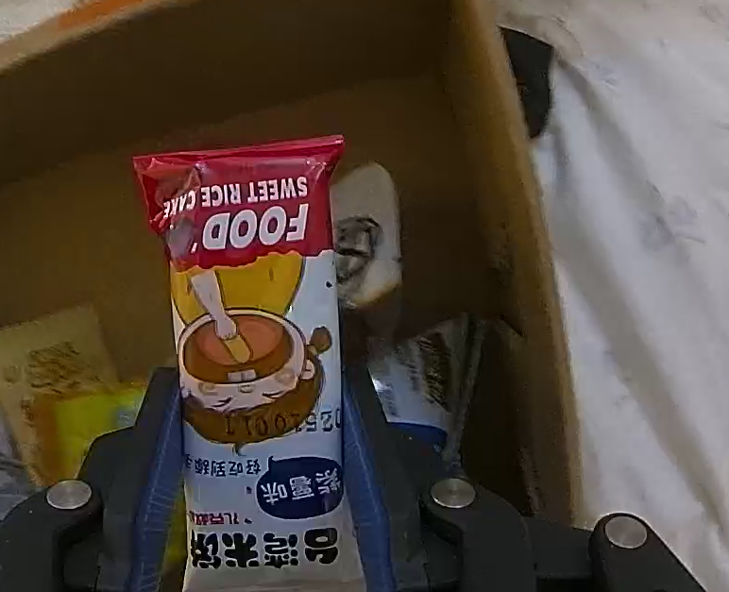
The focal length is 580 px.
The spot at x=92, y=103 is at a depth of 165 mm.
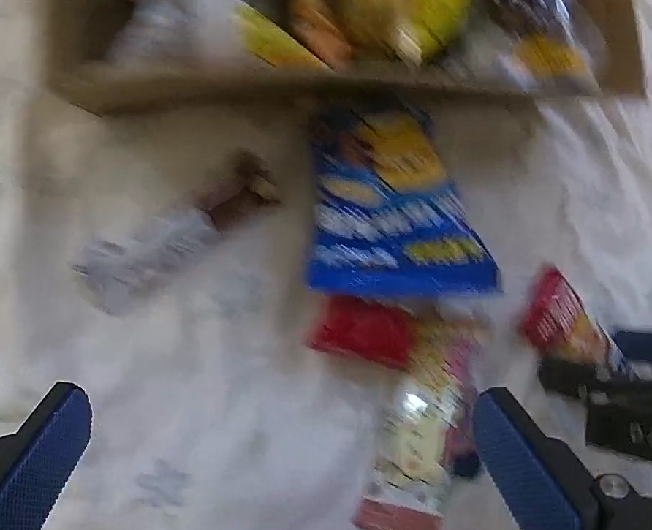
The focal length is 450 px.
The spot at x=287, y=446 is at a depth of 172 mm.
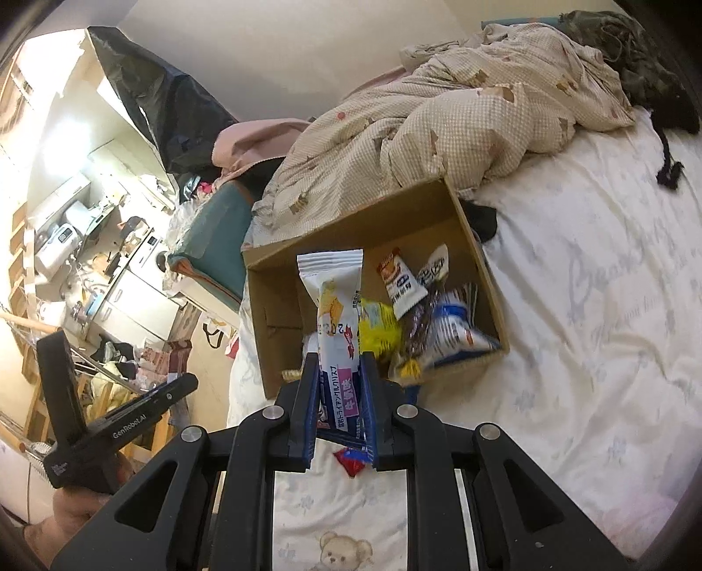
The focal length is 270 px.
The spot at x=518, y=203 is at a depth of 342 mm.
